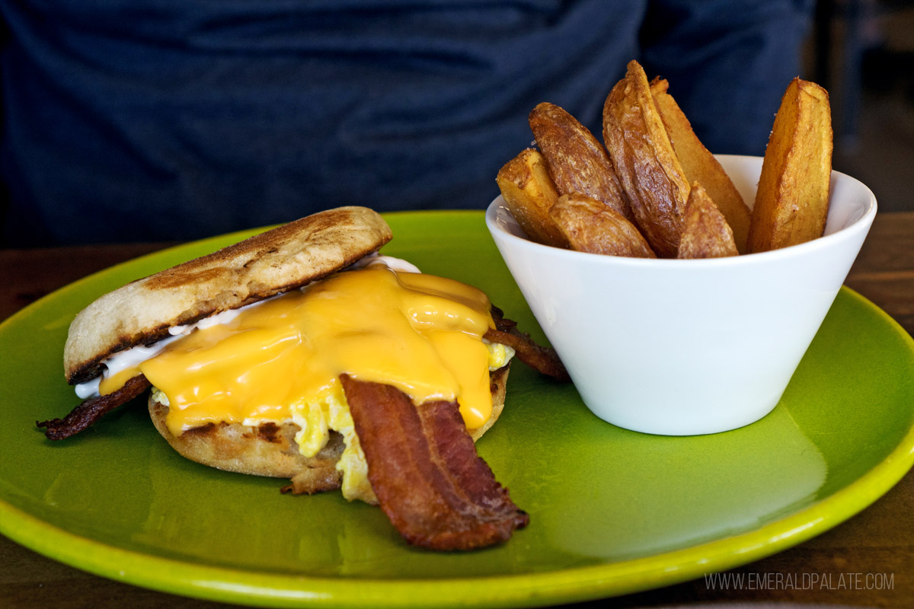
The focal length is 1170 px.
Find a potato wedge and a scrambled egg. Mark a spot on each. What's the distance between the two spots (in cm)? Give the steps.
Potato wedge: pixel (645, 161), depth ≈ 31.8 cm
Scrambled egg: pixel (341, 422), depth ≈ 32.2 cm
Difference across the image ≈ 11.0 cm
Depth difference = 32.2 − 31.8 = 0.4 cm
Distance = √(difference across the image² + depth difference²) = √(11.0² + 0.4²) = 11.0 cm
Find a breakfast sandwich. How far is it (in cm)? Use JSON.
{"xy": [315, 371], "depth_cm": 32.4}
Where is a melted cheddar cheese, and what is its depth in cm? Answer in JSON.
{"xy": [330, 347], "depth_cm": 32.6}
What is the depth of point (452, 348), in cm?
33.6
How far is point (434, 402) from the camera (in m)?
0.320
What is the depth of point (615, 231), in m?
0.306
